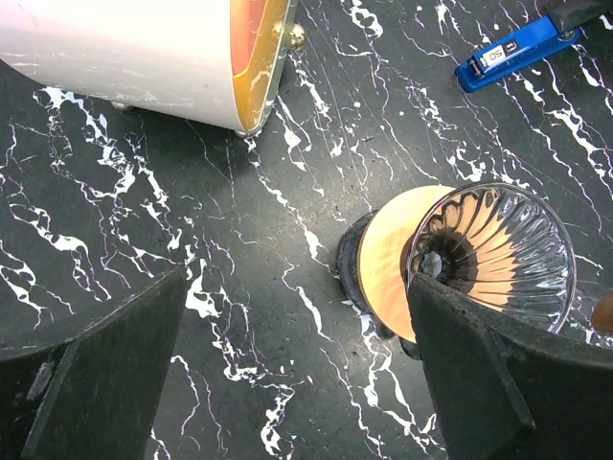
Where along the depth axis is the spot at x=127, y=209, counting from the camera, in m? Roughly 0.371 meters
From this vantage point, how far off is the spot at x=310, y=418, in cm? Roughly 36.4 centimeters
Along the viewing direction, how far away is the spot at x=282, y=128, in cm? Roughly 39.1 centimeters
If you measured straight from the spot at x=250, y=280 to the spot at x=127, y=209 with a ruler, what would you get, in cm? Roughly 14.1 centimeters
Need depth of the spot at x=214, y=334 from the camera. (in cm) Roughly 36.5 centimeters
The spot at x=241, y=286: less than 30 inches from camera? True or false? True
